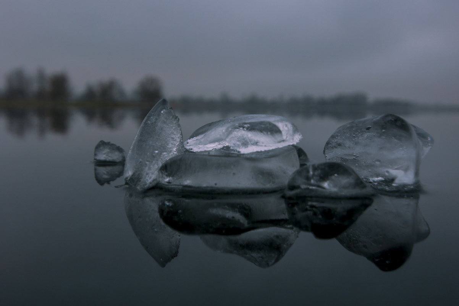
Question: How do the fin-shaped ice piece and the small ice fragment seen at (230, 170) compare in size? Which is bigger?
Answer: The small ice fragment, in real size.

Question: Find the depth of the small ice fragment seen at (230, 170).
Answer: 28.6 cm from the camera.

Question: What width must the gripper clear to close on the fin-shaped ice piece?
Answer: Approximately 3.7 cm.

